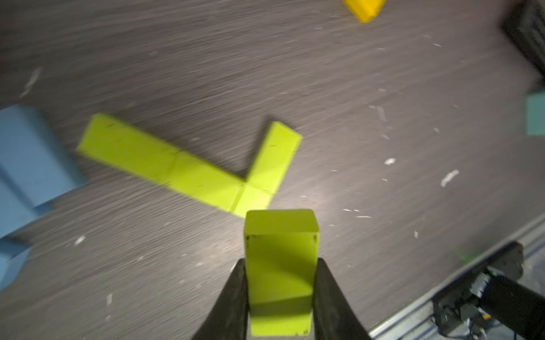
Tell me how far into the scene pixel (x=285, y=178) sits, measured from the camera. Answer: approx. 0.201m
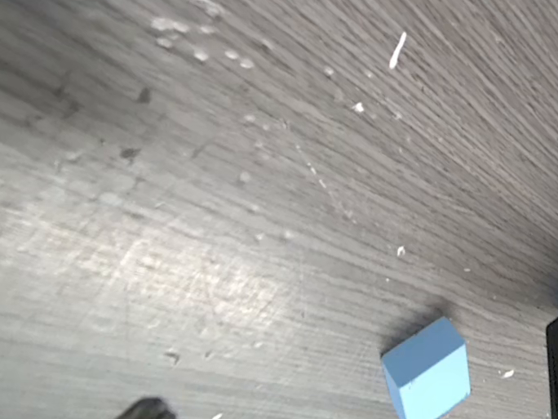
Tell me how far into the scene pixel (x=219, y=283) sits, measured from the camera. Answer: approx. 0.163m
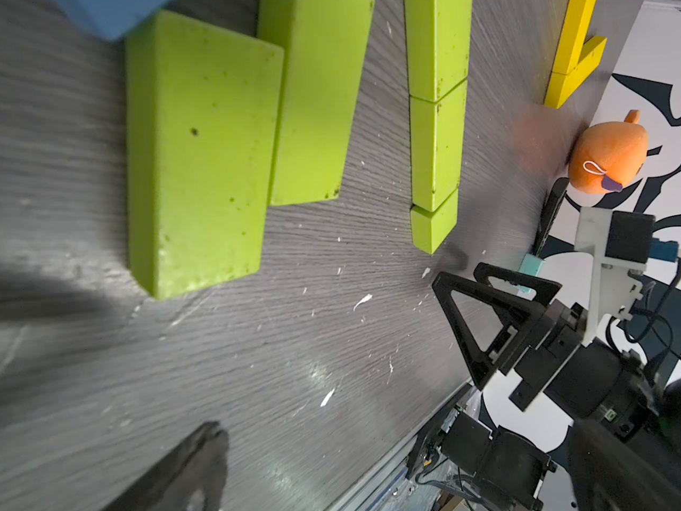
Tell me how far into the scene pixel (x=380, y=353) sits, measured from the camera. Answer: approx. 0.252m
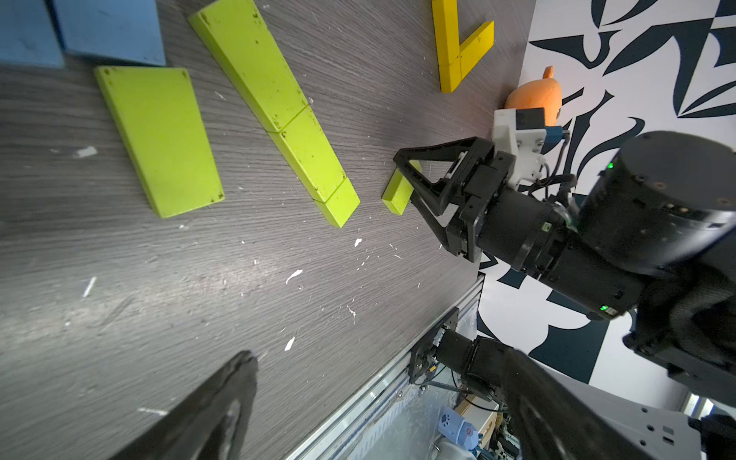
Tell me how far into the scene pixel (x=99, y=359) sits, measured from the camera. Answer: approx. 0.125m
